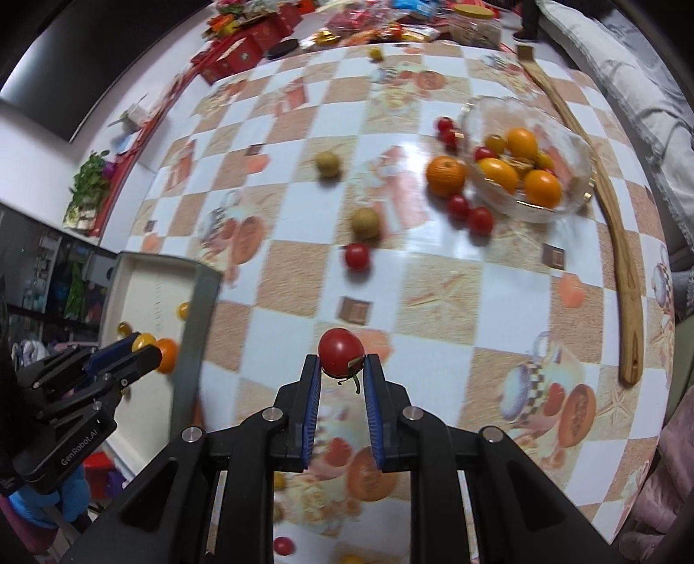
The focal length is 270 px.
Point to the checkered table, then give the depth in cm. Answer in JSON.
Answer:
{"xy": [447, 282], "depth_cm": 19.4}

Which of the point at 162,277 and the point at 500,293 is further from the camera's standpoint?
the point at 162,277

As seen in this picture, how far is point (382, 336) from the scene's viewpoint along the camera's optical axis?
7.88 inches

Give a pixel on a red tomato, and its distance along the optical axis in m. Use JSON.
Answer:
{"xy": [340, 350], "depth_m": 0.112}

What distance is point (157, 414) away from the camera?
24.8 centimetres

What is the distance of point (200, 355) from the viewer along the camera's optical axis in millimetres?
245

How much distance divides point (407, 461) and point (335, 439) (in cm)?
15.1

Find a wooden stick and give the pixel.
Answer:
(616, 225)

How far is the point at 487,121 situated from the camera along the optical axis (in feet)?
0.59

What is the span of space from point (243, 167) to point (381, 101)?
190 millimetres

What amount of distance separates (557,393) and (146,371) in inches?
12.16

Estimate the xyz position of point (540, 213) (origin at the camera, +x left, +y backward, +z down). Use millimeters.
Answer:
(-141, -142, -58)

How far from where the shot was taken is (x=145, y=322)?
28.2cm

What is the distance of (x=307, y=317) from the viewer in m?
0.22

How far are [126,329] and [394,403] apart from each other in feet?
1.21

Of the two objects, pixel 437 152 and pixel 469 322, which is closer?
pixel 469 322

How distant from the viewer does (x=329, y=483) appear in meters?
0.18

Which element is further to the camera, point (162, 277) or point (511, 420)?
point (162, 277)

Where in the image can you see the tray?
(142, 260)

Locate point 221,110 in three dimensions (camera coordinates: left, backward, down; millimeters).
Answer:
(212, -357, -330)

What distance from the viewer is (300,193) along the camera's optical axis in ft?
0.83
